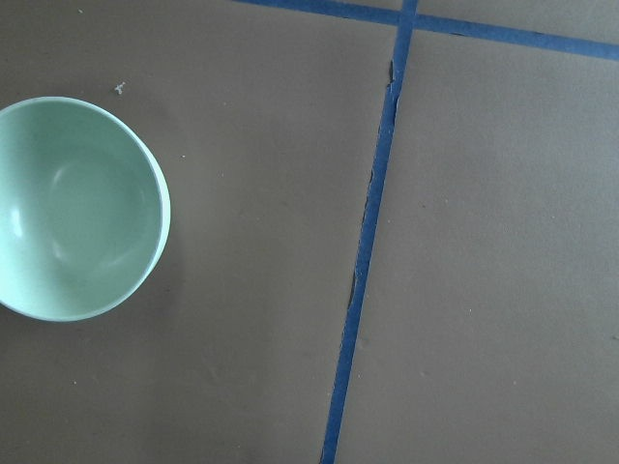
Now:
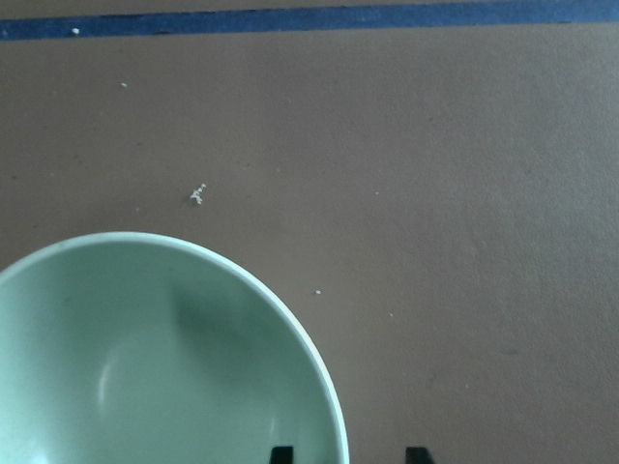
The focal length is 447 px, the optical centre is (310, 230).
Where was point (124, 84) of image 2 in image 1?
[80, 11]
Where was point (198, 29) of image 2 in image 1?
out of view
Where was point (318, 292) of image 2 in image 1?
[183, 156]
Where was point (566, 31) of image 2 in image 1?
[346, 23]
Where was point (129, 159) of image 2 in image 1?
[79, 59]
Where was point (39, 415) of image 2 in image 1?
[15, 196]
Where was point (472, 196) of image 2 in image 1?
[277, 113]
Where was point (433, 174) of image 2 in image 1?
[258, 97]
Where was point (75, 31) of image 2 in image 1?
out of view
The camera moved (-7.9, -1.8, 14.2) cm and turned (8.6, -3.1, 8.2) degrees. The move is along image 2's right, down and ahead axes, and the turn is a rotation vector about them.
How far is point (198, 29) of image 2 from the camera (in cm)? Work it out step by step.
Match in image 1: out of view, so can't triangulate
Depth by eye: about 19.4 cm
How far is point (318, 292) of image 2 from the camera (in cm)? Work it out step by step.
Match in image 1: (183, 156)
Lens distortion: small
With the camera's turn undone = (183, 156) rotated by (-8.6, 3.1, -8.2) degrees = (206, 241)
Parallax in x = 206 - 318 = -112 px
Pixels from centre = 206 - 310 = -104 px
Depth = (focal length * move right - pixels from centre * move ahead) / parallax = (447 * (-7.9) - (-104) * 14.2) / (-112) = (-3531.3 - (-1476.8)) / (-112) = -2054.5 / (-112) = 18.3 cm
